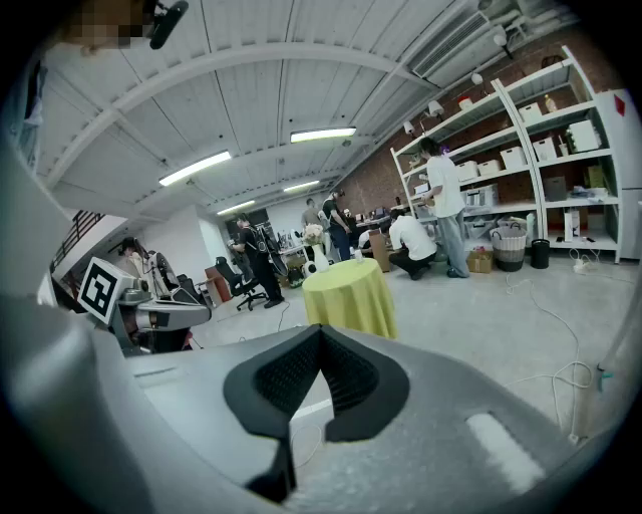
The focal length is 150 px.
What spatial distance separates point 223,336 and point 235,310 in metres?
0.955

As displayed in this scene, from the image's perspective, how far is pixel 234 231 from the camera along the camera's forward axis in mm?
4893

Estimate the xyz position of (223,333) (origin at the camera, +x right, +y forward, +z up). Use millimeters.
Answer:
(-1453, 1855, -1186)

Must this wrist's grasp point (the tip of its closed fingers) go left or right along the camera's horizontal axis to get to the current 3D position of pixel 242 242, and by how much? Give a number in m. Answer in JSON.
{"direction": "left", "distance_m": 1.164}

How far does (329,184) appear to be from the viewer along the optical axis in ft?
17.320

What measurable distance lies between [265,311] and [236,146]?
2.872 metres

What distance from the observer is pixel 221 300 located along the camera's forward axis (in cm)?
347.5

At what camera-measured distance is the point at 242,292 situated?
8.390 feet

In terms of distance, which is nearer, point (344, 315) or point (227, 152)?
point (344, 315)

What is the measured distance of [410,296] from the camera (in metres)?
1.424

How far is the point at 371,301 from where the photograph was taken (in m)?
0.744

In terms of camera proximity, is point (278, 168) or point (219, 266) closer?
point (219, 266)

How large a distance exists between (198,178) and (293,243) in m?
2.478

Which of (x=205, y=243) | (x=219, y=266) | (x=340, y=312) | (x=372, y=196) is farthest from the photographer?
(x=372, y=196)

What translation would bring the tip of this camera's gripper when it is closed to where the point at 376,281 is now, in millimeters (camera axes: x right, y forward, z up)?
(297, 657, -94)

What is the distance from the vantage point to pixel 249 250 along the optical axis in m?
2.168

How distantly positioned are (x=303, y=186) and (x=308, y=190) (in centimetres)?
29.5

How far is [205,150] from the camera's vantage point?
1816 mm

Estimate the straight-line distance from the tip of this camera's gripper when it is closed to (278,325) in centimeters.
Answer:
190.0

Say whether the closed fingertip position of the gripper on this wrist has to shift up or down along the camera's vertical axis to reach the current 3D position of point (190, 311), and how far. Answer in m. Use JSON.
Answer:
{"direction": "down", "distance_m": 0.027}

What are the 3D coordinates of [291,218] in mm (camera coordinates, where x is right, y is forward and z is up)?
(-1065, 5206, 1246)

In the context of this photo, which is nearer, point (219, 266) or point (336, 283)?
point (336, 283)

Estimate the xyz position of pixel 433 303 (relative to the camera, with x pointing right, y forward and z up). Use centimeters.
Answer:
(103.1, 116.8, -46.0)

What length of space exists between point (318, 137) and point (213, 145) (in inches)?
68.35

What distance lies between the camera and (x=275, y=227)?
16.417ft

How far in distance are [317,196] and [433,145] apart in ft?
14.645

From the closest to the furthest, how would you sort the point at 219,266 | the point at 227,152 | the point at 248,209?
the point at 227,152 → the point at 219,266 → the point at 248,209
